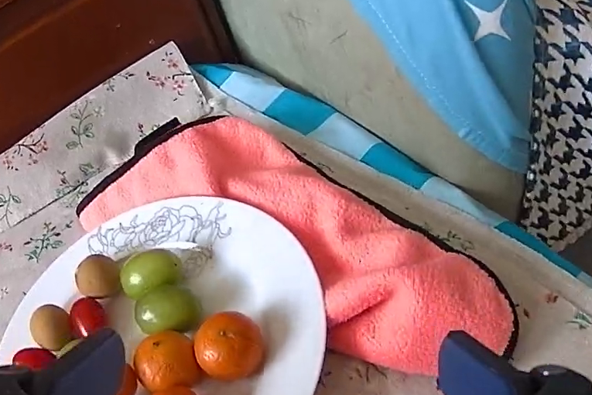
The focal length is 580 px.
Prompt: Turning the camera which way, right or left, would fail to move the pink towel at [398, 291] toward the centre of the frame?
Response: left

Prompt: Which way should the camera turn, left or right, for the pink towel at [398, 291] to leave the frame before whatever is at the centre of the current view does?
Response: left

